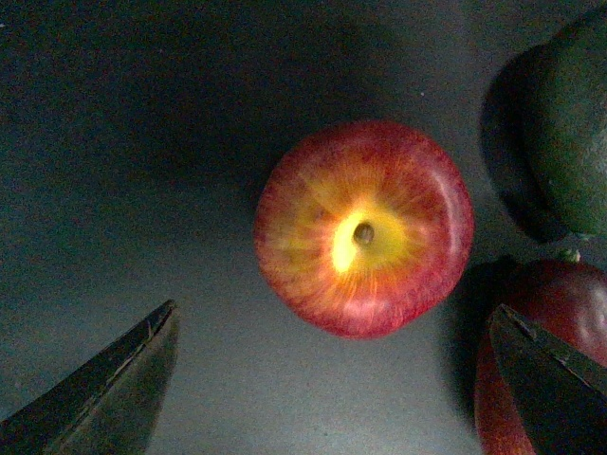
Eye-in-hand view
1. Which way does the green fruit near column 565, row 133 slide in the picture if it's pulled away from the apple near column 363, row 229, left or right?
right
2. If the arm was aimed at the green fruit near column 565, row 133 but stopped at the apple, on which side of its target did it miss, left or right?
left
3. Turn the image a quarter turn anticlockwise: which of the apple or the green fruit near column 565, row 133 is then nearer the right-hand edge?
the apple
